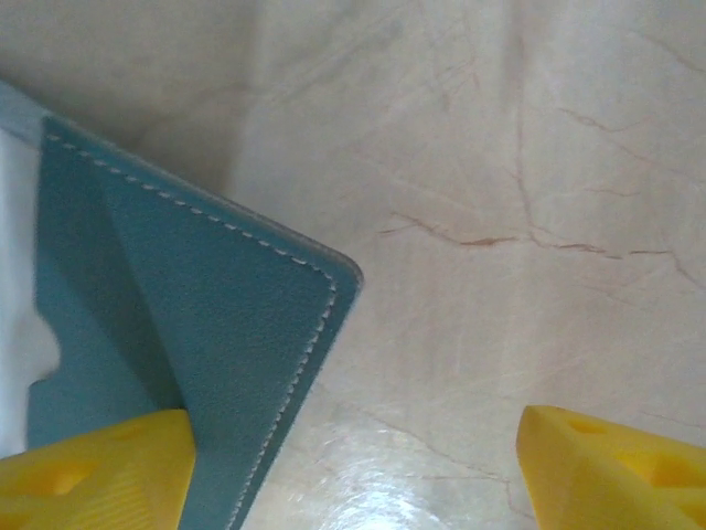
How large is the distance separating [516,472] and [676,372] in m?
0.06

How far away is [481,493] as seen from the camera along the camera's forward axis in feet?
0.47

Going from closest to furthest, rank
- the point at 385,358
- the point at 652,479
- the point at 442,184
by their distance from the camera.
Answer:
the point at 652,479 → the point at 442,184 → the point at 385,358

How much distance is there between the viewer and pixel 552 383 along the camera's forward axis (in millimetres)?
121

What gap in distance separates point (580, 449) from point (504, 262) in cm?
4.4

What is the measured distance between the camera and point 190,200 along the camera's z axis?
0.07 metres

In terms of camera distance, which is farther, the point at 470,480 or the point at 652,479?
the point at 470,480

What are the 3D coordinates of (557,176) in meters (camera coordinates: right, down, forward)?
(0.045, -0.019, 0.092)

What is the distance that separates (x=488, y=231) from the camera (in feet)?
0.32

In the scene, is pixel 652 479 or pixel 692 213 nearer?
pixel 652 479

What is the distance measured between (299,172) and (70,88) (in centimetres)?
4.4

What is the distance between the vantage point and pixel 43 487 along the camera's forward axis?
70 mm

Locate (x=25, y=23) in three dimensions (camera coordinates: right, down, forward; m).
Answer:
(-0.055, -0.042, 0.074)

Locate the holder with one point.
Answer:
[210, 320]

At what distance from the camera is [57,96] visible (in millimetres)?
79

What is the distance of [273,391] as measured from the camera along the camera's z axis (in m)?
0.08

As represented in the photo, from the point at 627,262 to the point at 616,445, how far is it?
51mm

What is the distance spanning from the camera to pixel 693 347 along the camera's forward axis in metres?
0.12
